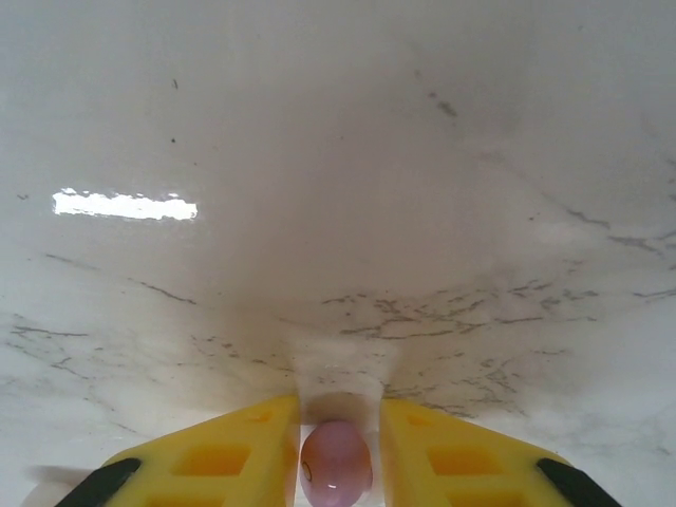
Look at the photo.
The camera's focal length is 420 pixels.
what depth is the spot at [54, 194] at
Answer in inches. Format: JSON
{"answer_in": 2.4}
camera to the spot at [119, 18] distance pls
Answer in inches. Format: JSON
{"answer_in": 1.9}
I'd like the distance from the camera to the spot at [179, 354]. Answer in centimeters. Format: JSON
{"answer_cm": 8.2}
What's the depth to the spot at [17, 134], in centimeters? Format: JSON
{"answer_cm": 5.6}
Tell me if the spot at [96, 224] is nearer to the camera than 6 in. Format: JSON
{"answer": true}
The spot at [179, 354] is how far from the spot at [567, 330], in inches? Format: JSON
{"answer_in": 2.9}
